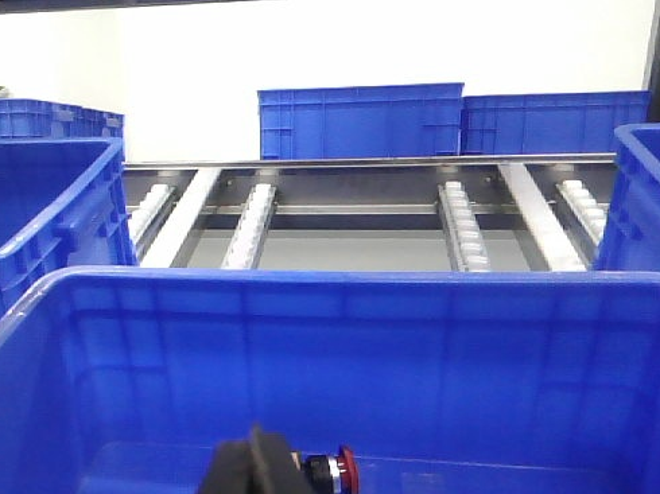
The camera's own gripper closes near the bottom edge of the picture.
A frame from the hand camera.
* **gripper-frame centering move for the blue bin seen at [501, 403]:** right by 18.3 centimetres and down by 16.1 centimetres
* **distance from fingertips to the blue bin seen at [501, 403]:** 40.7 centimetres
